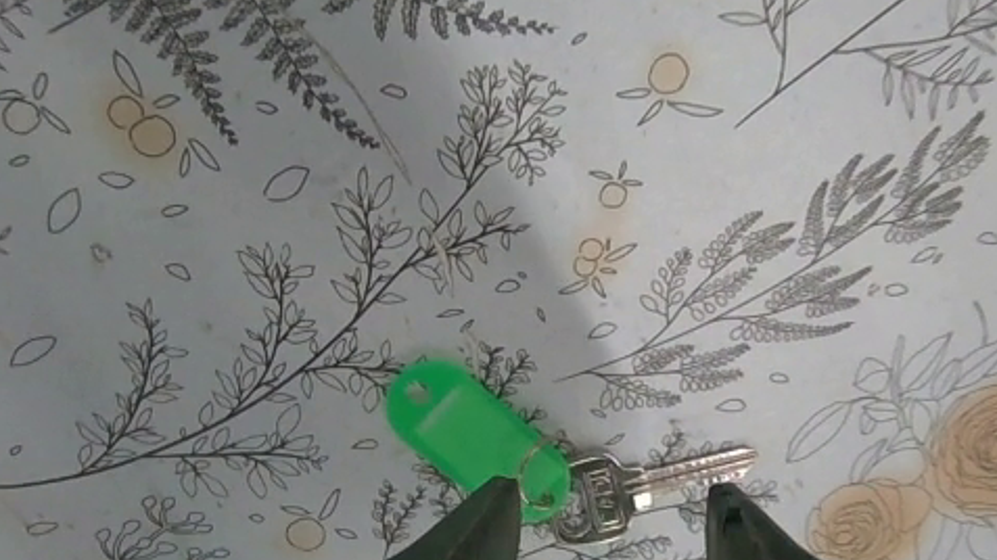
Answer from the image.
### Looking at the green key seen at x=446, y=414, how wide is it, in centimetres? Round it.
2

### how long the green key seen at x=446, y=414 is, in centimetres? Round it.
5

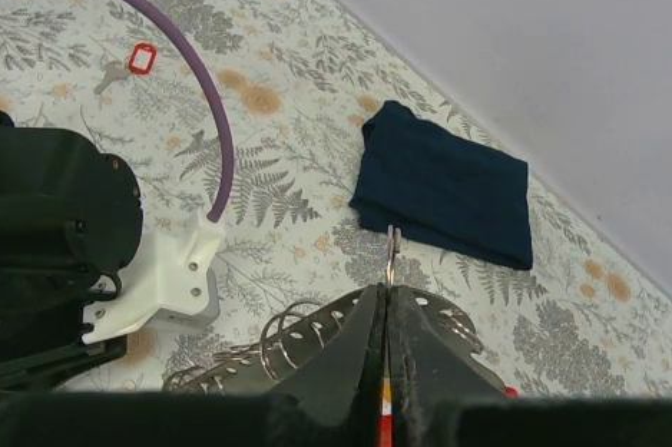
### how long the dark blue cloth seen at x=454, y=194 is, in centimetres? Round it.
21

